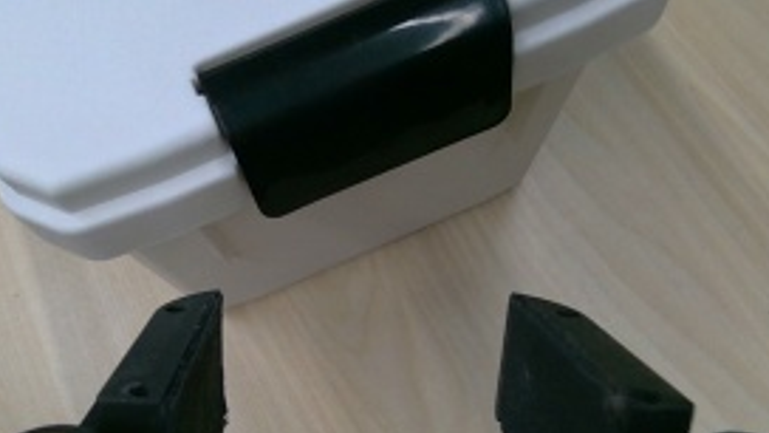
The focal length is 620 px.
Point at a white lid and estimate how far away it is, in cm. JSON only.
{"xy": [89, 29], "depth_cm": 14.2}
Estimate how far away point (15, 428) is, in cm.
27.3
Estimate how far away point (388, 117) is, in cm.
13.8
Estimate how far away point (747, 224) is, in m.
0.258
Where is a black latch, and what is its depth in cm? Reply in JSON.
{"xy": [374, 86], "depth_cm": 13.4}
